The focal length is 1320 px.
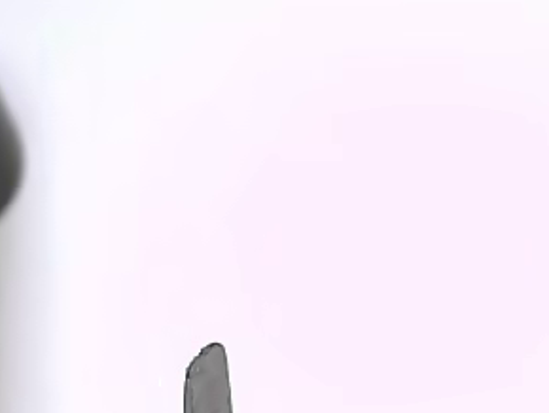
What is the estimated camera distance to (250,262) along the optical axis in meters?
0.313

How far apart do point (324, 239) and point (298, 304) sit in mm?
17

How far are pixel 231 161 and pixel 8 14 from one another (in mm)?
86

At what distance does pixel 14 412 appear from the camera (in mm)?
304

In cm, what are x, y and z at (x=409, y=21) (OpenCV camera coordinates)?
(3.5, -4.8, 33.9)

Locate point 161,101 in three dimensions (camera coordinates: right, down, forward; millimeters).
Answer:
(-30, -27, 338)

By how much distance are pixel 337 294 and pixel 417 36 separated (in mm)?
75

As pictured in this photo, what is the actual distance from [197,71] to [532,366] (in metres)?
0.117

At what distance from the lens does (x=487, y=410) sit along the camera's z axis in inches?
11.34

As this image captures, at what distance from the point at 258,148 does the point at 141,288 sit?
0.046m

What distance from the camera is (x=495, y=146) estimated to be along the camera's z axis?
1.044ft

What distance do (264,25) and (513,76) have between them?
67mm

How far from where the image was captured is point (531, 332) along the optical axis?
29.5cm

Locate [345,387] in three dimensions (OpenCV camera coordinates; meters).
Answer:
(0.016, 0.041, 0.295)

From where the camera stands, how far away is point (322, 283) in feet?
1.010

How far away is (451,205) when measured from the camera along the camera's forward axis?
31.2 centimetres

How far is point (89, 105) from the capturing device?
341mm

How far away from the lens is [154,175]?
328 mm
